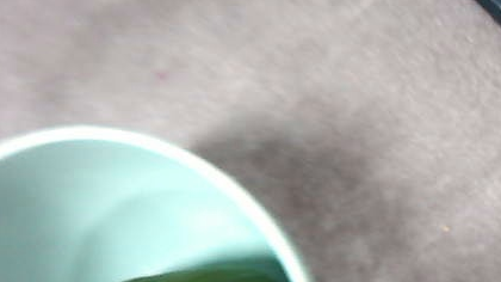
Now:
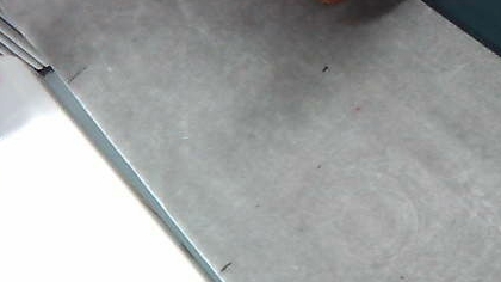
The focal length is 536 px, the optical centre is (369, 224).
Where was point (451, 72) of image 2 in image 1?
[348, 8]
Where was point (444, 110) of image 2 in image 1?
[330, 98]
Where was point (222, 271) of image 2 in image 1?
out of view
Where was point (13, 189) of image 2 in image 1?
out of view
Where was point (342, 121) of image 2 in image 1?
[130, 103]
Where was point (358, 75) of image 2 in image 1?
out of view
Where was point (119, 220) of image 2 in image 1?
out of view
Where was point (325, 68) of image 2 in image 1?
out of view
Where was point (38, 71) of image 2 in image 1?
out of view
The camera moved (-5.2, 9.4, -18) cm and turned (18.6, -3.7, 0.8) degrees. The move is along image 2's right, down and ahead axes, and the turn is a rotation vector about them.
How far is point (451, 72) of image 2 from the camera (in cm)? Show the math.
In image 1: (348, 8)
Lens distortion: small
Corrected for the turn = (348, 8) rotated by (-18.6, 3.7, -0.8) degrees = (382, 193)
Parallax in y = 193 - 72 = 121 px
Pixels from centre = 193 - 224 = -31 px
Depth = (focal length * move down - pixels from centre * move ahead) / parallax = (536 * 9.4 - (-31) * (-18)) / 121 = (5038.4 - 558) / 121 = 4480.4 / 121 = 37.0 cm
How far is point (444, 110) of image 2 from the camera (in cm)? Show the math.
In image 1: (330, 98)
Lens distortion: small
Corrected for the turn = (330, 98) rotated by (-18.6, 3.7, -0.8) degrees = (365, 275)
Parallax in y = 275 - 110 = 165 px
Pixels from centre = 275 - 224 = 51 px
Depth = (focal length * move down - pixels from centre * move ahead) / parallax = (536 * 9.4 - 51 * (-18)) / 165 = (5038.4 - (-918)) / 165 = 5956.4 / 165 = 36.1 cm
